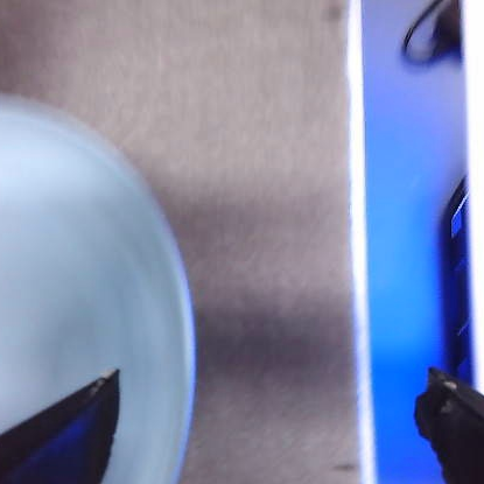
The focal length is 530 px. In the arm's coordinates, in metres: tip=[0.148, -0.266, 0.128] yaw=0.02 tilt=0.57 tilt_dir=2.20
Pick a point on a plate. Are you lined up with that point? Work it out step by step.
Plate: at (20, 292)
Where the gripper would land: (360, 363)
Gap right in the picture ≈ -0.127 m
Gap up in the picture ≈ 0.032 m
Picture right, in the arm's axes = (cos(yaw), sin(yaw)) = (cos(0.02), sin(0.02)) = (1.000, 0.020)
Picture up, in the arm's axes = (-sin(yaw), cos(yaw)) = (-0.020, 1.000)
Move = gap right × picture right + gap up × picture up = -0.127 × (1.000, 0.020) + 0.032 × (-0.020, 1.000) = (-0.128, 0.029) m
Target = tip + move = (0.148, -0.266) + (-0.128, 0.029) = (0.020, -0.237) m
Distance to move = √((-0.128)² + 0.029²) = 0.131 m
Lined up (within 0.02 m)? 0.131 ≥ 0.02, so no
